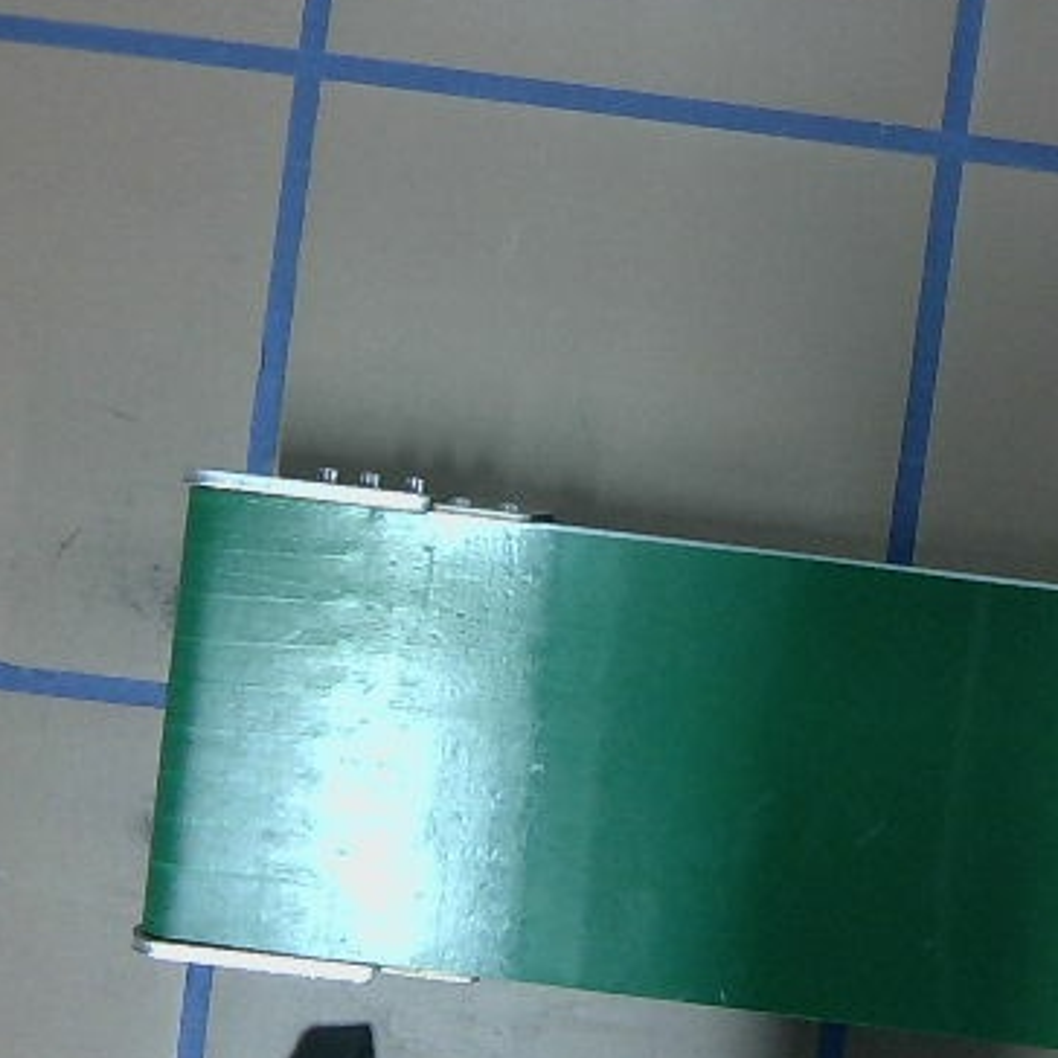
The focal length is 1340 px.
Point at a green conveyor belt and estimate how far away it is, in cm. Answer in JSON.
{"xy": [533, 751], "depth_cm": 43.9}
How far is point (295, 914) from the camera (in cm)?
44.0
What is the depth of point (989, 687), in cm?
43.6
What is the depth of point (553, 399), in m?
0.507
